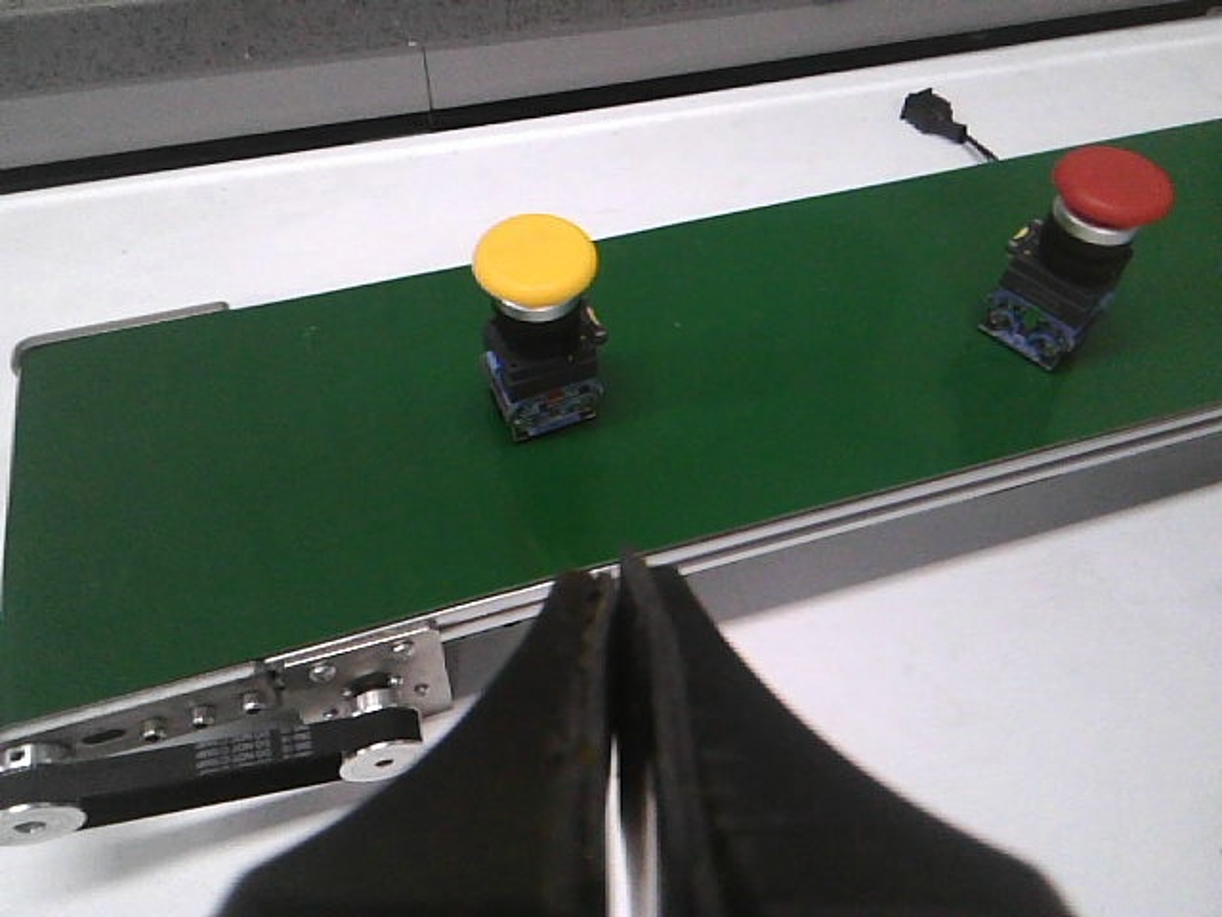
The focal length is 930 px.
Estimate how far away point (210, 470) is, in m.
0.323
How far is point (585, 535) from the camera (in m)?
0.311
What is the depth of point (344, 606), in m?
0.294
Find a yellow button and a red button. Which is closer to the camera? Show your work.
Yellow button: pixel (537, 258), depth ≈ 27.4 cm
Red button: pixel (1110, 186), depth ≈ 30.9 cm
Compare the depths: 27.4 < 30.9
Closer to the camera: yellow button
